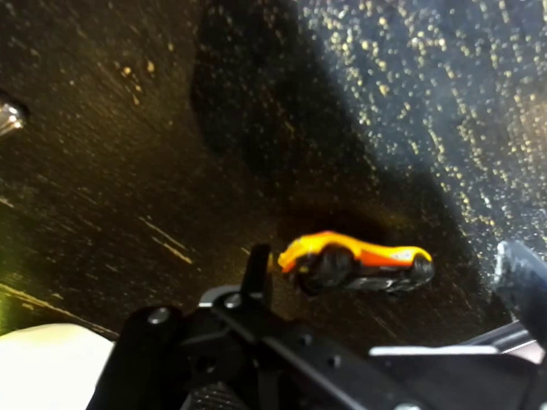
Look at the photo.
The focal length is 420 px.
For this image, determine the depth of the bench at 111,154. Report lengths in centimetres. About 14.8 centimetres.
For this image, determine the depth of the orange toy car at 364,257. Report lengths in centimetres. The orange toy car at 364,257 sits about 16.8 centimetres away.
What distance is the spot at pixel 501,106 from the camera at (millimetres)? That's 144 millimetres.
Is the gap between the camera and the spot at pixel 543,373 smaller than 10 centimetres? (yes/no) yes
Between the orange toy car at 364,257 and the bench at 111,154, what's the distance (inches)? Estimated: 4.0 inches.
